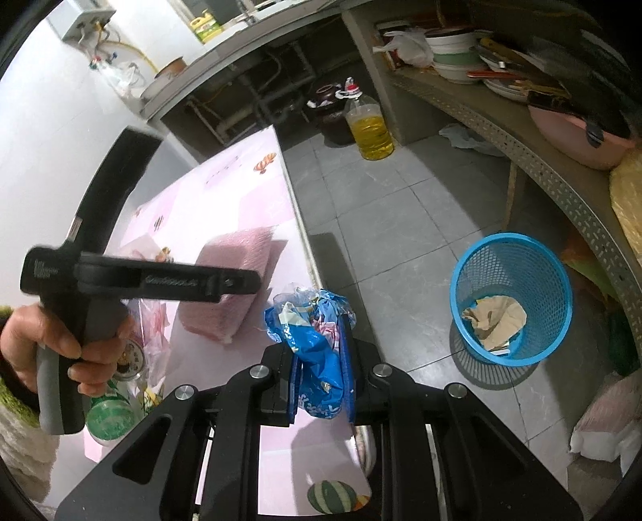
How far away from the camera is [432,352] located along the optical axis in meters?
0.556

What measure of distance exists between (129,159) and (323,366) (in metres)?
0.133

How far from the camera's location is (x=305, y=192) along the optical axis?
1.120 metres

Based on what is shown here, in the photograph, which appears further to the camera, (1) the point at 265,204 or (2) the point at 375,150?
(2) the point at 375,150

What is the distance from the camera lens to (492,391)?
42.9 centimetres

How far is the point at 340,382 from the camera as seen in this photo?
8.6 centimetres

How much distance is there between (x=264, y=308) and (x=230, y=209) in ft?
0.585

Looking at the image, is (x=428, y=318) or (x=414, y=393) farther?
(x=428, y=318)

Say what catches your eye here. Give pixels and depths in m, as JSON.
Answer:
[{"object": "blue wrapper", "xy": [313, 341], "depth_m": 0.092}]

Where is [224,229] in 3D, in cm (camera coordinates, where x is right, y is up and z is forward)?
(-11.9, 4.7, 29.3)

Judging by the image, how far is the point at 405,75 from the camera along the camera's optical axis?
0.625 m

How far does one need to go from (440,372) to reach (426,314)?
0.163 meters

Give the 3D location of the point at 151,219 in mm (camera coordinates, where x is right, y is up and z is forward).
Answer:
(-402, 114, 491)

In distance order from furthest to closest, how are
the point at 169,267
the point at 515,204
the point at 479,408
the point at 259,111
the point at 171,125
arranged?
the point at 259,111, the point at 171,125, the point at 515,204, the point at 169,267, the point at 479,408

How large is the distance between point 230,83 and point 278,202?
143.2 cm

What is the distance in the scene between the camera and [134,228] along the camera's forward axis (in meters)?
0.546

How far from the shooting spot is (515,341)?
1.445 ft

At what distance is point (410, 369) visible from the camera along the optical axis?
21.98 inches
